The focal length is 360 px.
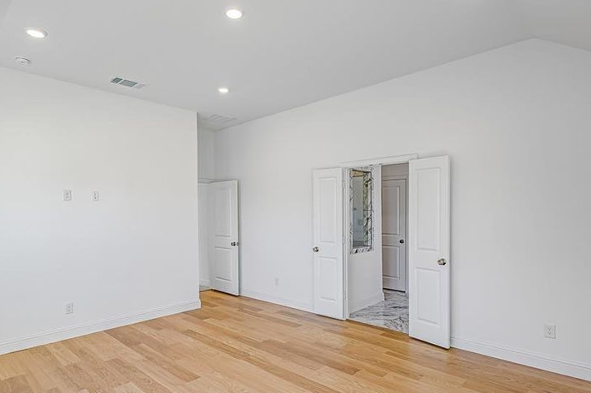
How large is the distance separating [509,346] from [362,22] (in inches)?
129

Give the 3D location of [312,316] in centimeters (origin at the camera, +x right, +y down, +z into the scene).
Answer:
(23, 171, 496)

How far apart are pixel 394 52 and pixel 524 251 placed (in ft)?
7.48

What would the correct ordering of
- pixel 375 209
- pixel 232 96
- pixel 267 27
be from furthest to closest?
pixel 375 209
pixel 232 96
pixel 267 27

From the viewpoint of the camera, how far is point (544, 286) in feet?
10.9

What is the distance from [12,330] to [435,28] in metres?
5.12

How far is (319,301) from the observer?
16.6ft

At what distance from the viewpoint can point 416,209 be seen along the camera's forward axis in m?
4.13

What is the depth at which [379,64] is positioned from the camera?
393 centimetres

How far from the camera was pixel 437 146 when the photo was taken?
4.06m

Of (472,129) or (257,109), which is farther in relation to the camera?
(257,109)

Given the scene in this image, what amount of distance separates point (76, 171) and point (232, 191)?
260 cm

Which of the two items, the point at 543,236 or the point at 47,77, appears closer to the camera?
the point at 543,236

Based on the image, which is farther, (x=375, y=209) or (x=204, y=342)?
(x=375, y=209)

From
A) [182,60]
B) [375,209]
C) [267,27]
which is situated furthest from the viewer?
[375,209]

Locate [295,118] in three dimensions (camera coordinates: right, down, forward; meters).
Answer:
(-0.01, -1.18, 5.52)

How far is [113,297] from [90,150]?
191 cm

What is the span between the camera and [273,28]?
3.06m

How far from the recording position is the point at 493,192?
11.9 ft

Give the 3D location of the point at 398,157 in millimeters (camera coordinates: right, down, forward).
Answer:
(1222, -456, 4359)

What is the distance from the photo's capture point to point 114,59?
3570mm

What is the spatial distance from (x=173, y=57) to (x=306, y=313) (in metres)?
3.72

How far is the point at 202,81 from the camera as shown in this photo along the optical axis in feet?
13.9
